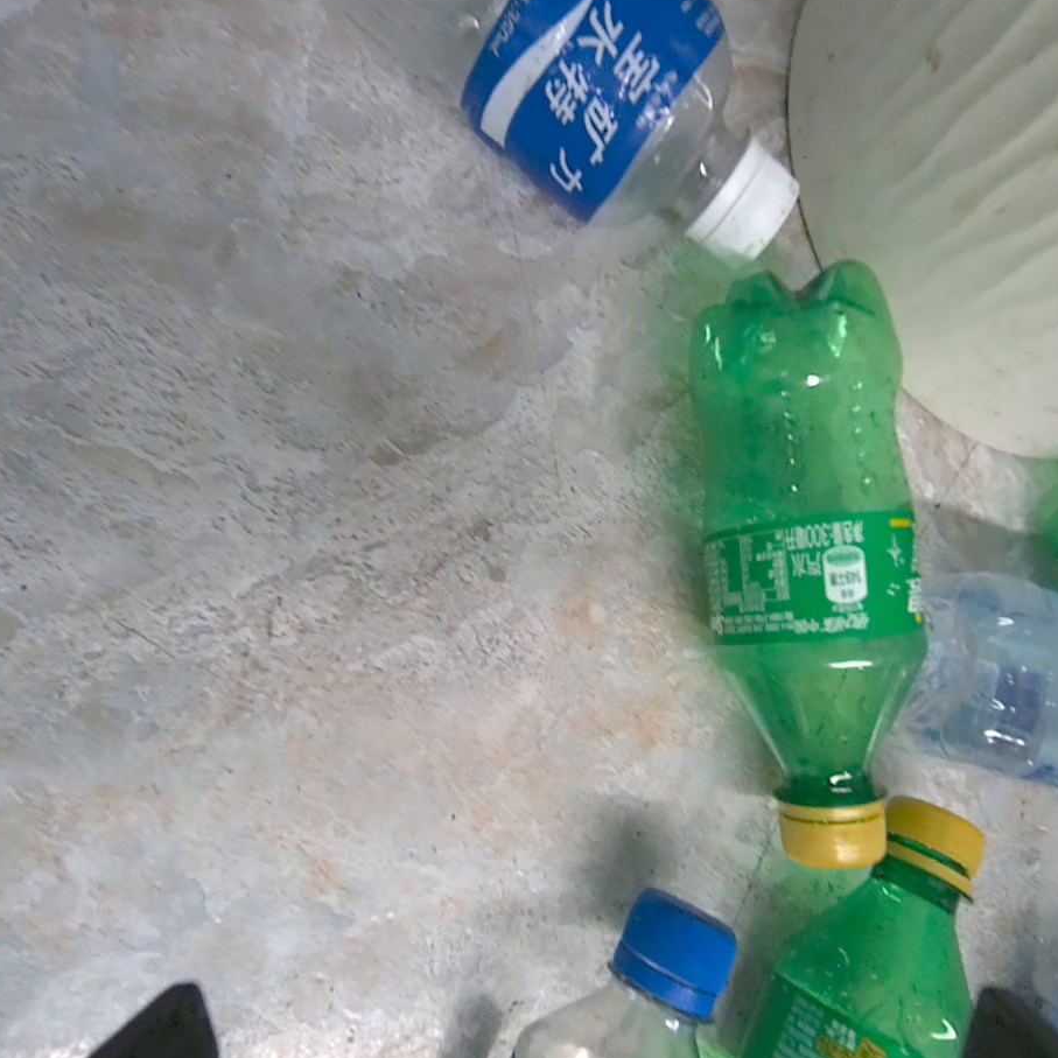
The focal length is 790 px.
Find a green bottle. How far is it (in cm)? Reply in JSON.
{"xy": [794, 359], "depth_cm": 21.4}
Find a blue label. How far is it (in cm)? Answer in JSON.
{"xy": [608, 29], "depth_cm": 19.4}
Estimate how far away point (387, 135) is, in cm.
23.7
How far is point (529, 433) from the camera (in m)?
0.245
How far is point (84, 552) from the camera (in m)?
0.206
